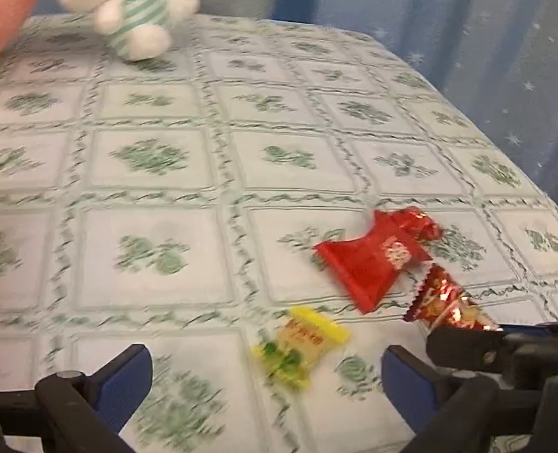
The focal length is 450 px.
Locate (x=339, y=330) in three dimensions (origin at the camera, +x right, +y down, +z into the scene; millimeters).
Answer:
(30, 52, 223)

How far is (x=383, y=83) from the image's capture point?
0.490 m

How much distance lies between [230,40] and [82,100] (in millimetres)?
230

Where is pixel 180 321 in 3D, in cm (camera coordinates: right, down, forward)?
(-4.7, 4.6, 21.1)

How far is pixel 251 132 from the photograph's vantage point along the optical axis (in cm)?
34.7

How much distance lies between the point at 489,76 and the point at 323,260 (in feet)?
2.203

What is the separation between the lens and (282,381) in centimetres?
19.8

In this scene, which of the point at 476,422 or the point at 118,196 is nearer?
the point at 476,422

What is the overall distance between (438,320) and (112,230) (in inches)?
7.11

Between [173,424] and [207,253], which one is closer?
[173,424]

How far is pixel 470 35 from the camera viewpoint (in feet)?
2.284

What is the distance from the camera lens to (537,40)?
26.21 inches

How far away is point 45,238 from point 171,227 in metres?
0.074

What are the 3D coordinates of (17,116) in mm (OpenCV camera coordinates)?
(-208, -90, 312)

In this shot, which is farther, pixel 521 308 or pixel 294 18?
pixel 294 18

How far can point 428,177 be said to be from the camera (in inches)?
13.96

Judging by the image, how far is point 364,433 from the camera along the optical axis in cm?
18.5

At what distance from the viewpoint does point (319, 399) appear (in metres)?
0.194

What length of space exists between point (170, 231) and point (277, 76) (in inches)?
9.98

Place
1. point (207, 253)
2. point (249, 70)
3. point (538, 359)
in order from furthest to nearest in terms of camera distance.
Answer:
point (249, 70) > point (207, 253) > point (538, 359)

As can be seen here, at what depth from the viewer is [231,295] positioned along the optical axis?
0.229 m

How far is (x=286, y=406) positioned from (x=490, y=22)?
74.7 cm

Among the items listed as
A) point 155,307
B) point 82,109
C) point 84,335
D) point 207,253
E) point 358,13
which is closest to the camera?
point 84,335
